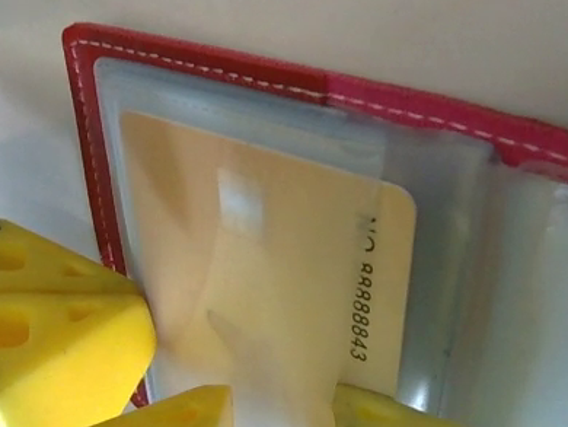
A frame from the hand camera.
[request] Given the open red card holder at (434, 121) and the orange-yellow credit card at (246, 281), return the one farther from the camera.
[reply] The orange-yellow credit card.
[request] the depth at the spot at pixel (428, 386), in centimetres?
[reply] 8.2 cm.
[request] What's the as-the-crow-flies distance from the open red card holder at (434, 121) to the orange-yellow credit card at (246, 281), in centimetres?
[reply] 4.2 cm.
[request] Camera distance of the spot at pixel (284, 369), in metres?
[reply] 0.097 m.
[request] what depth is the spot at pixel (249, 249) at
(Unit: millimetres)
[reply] 92 mm.
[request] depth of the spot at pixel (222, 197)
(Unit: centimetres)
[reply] 9.2 cm.
